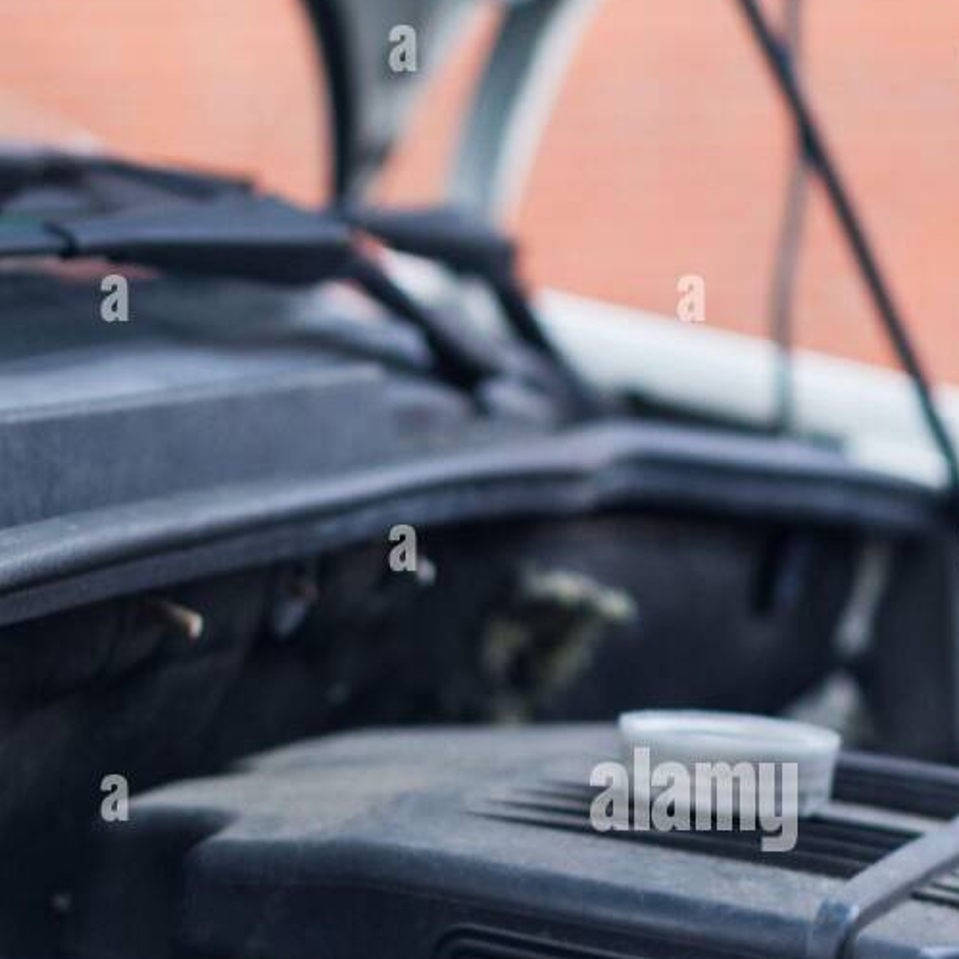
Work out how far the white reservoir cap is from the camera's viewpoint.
116.8 centimetres
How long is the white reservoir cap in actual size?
7.4 centimetres
